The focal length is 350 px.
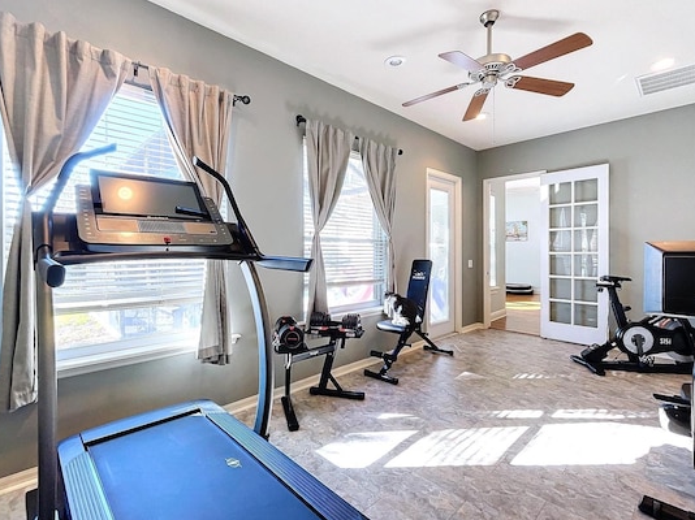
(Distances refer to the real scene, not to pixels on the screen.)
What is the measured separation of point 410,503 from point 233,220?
2.21 meters

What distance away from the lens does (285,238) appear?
309 cm

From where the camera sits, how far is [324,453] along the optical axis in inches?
89.1

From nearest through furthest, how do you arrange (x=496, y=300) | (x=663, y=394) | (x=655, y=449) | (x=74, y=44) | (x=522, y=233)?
(x=74, y=44) → (x=655, y=449) → (x=663, y=394) → (x=496, y=300) → (x=522, y=233)

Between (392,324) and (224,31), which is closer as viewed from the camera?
(224,31)

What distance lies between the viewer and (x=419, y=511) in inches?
70.5

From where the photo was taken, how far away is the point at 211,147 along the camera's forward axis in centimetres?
248

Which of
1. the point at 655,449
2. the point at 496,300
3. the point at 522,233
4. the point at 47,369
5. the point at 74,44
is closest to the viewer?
the point at 47,369

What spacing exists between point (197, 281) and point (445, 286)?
3786mm

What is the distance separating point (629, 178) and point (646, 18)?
2.49m

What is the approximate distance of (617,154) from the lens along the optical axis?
14.8 ft

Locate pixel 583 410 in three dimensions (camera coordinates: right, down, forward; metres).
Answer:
(1.90, 1.21, 2.89)

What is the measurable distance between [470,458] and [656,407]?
187 cm

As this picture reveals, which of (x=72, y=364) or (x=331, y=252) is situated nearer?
(x=72, y=364)

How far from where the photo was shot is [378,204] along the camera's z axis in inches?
155

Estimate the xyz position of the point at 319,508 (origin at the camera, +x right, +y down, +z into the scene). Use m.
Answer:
(-0.11, 0.91, 1.30)

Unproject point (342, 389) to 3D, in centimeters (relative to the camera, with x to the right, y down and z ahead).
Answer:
(-5, 118, 322)

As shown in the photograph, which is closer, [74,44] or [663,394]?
[74,44]

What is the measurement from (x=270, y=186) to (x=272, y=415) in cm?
186

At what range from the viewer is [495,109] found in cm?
419

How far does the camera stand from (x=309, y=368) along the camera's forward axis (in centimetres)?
333

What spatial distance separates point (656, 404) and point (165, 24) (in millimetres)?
4820

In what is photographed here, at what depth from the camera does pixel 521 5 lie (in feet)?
7.78
